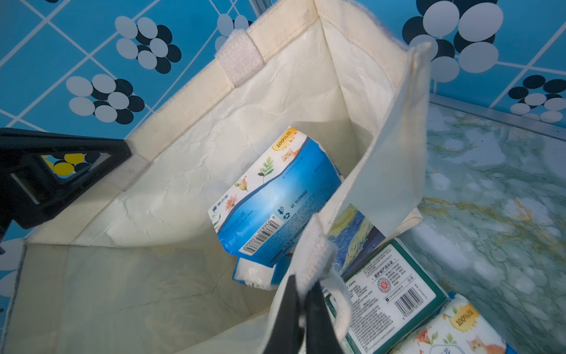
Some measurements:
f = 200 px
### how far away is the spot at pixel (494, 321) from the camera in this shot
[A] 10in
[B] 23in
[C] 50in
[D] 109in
[A]

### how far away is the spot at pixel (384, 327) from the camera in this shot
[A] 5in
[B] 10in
[B]

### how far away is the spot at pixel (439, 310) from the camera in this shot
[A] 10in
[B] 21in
[A]

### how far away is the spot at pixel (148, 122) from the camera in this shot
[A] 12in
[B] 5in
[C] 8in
[C]

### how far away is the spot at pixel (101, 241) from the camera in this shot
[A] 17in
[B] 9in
[B]

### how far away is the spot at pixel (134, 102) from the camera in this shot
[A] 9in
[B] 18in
[B]

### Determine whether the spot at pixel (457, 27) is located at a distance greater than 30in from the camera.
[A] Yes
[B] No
[B]

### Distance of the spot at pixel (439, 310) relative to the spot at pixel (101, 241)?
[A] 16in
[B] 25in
[A]

